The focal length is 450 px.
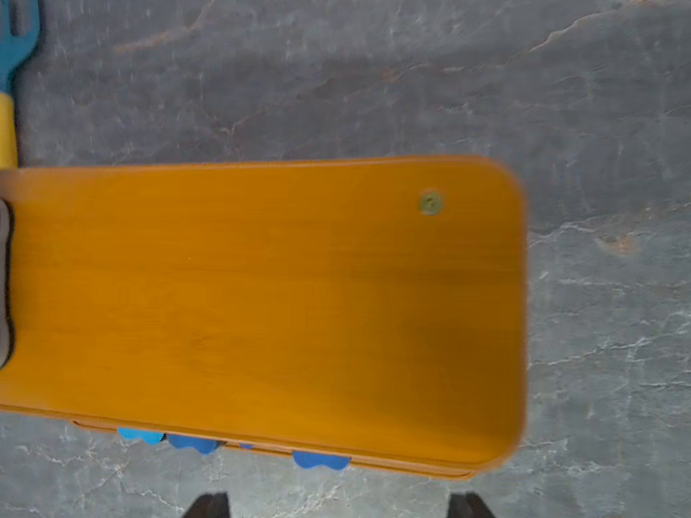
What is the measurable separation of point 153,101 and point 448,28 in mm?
231

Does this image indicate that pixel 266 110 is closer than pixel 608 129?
No

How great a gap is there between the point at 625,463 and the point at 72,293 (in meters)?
0.297

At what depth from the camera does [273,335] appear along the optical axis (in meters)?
0.160

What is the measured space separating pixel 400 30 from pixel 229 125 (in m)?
0.140

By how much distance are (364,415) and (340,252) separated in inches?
2.08

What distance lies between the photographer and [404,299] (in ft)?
0.502

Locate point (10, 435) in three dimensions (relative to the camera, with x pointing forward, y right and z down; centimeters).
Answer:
(33.8, -26.1, 12.8)

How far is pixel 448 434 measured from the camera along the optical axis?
0.144 m

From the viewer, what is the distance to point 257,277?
16.4 centimetres

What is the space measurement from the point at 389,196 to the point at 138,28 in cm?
32.5

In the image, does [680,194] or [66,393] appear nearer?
[66,393]

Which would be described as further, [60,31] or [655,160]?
[60,31]

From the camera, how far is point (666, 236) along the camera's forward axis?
0.273 meters

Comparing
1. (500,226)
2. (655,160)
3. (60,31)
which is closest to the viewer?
(500,226)

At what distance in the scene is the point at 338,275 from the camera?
0.159 meters

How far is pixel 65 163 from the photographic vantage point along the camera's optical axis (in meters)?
0.366

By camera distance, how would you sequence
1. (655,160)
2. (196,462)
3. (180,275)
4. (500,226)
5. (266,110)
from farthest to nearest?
(266,110) → (196,462) → (655,160) → (180,275) → (500,226)

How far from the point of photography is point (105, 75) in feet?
1.218

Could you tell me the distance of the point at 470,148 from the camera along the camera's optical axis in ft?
0.993

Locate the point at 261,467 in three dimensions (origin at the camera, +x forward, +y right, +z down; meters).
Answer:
(0.297, -0.057, 0.131)

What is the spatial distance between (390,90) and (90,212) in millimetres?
215

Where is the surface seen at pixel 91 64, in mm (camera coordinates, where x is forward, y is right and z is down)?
(376, -215, -153)
